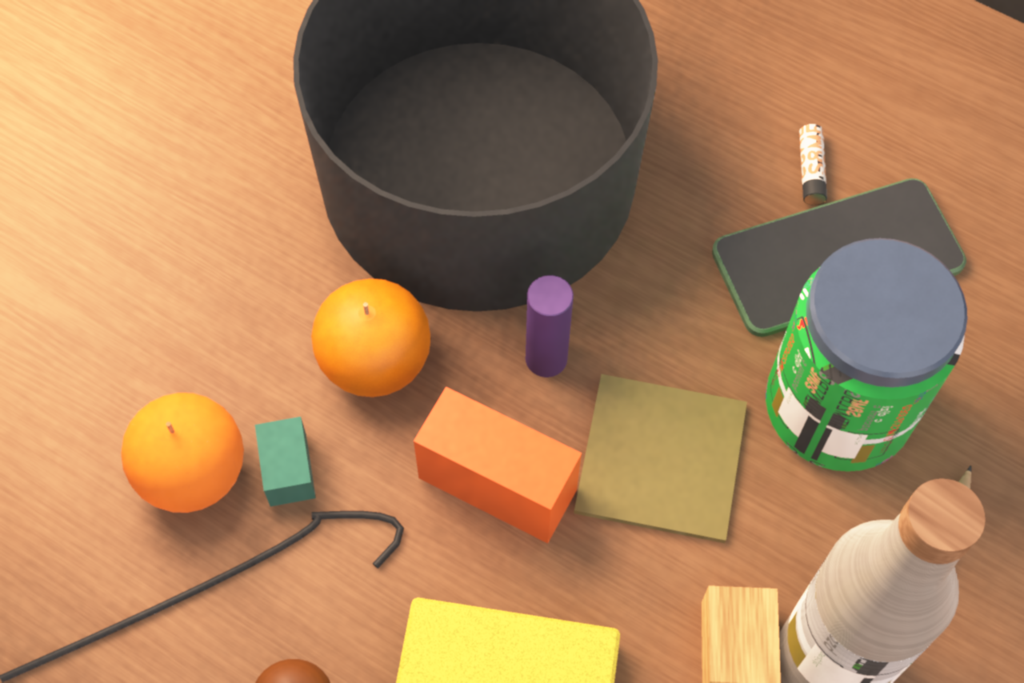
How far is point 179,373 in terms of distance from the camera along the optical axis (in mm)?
875

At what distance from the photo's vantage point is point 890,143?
946 mm

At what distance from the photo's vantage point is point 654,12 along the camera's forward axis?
98.9cm

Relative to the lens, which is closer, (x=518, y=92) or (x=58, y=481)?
(x=58, y=481)

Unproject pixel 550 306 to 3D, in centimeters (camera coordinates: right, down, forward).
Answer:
(2.1, -1.8, 80.5)

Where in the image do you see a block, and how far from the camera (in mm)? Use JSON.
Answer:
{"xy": [497, 464], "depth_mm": 793}

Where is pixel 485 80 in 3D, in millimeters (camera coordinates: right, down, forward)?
(-17, -165, 960)

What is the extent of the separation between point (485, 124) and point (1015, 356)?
34.7 cm

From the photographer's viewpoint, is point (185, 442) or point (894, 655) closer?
point (894, 655)

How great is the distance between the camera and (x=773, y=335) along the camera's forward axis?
888 millimetres

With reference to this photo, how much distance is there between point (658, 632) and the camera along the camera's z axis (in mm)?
811

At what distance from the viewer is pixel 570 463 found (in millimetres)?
793

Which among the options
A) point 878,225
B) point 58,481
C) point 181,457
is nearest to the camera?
point 181,457

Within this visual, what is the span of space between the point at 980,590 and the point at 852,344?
0.18 m

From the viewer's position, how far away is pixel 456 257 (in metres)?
0.83

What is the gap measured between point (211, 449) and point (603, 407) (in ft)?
0.72

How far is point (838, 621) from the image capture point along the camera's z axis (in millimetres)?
677

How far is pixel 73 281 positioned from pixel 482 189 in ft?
0.82
